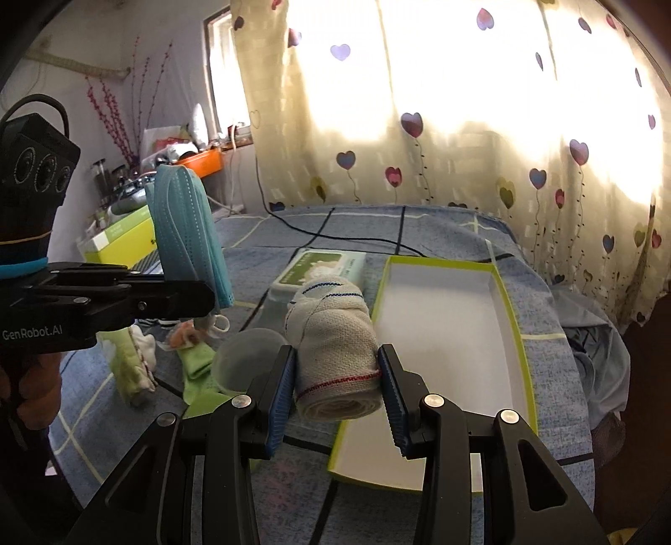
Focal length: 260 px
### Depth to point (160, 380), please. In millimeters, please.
246 millimeters

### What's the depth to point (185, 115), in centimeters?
67 centimeters

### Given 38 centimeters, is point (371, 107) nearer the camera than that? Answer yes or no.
No

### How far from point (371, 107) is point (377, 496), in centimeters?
67 centimeters

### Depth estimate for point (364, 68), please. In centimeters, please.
44 centimeters

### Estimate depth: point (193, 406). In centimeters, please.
16 centimeters

